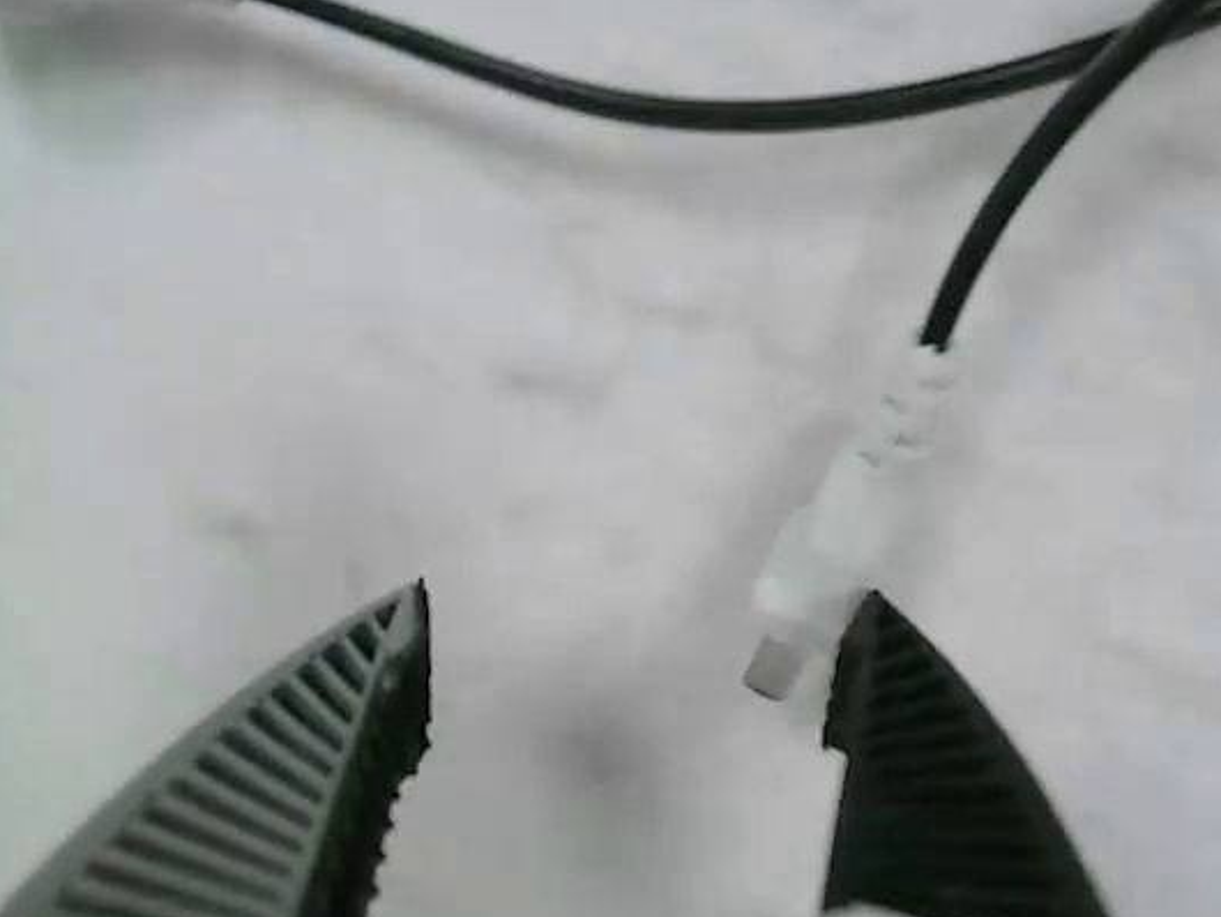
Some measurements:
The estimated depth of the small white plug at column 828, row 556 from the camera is 143 mm.
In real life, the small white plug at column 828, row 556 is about 55 mm long.
